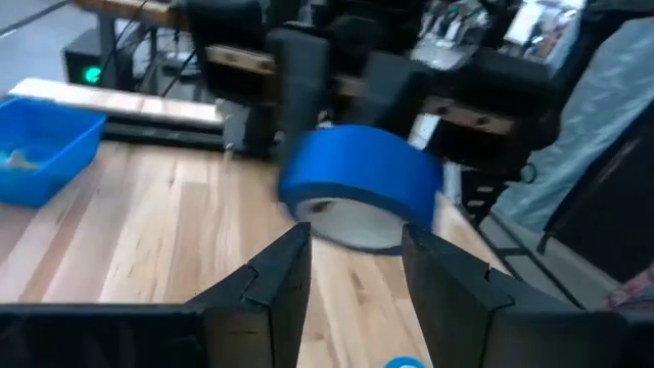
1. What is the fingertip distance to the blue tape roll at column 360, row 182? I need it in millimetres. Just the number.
21
